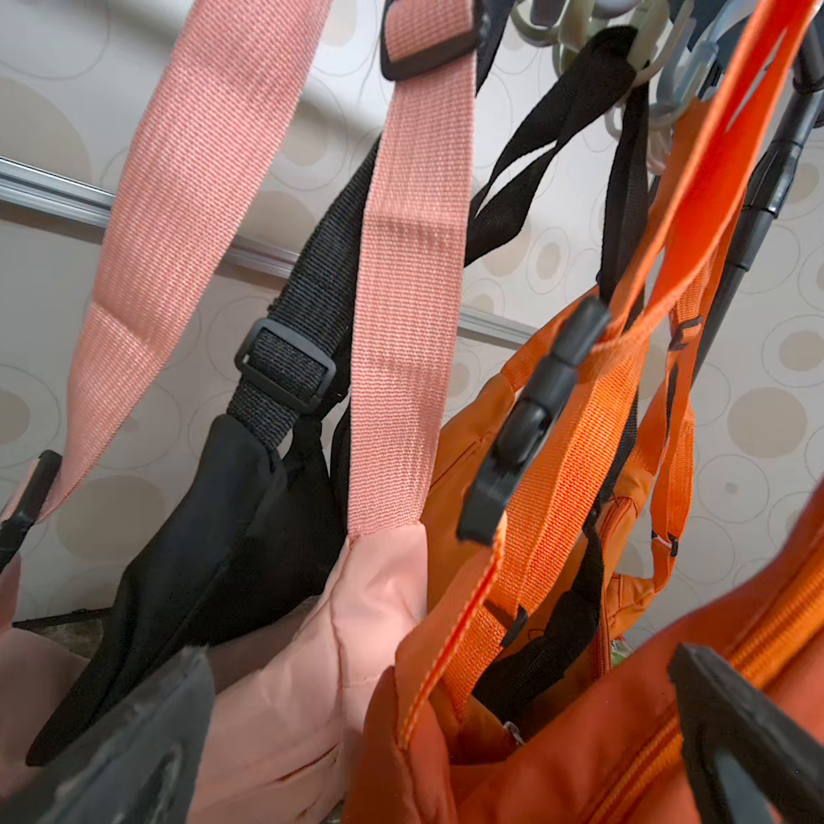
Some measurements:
the pink bag seen at (406, 324) gripper-relative location:
Left 0.012 metres, up 0.038 metres, forward 0.104 metres
side offset from the fingertips to the strap seen at (415, 215):
Left 0.009 metres
the strap seen at (415, 215) approach-axis distance ahead of gripper:
0.115 metres
Wrist-cam up/down from the gripper's centerline toward the strap seen at (415, 215):
Up
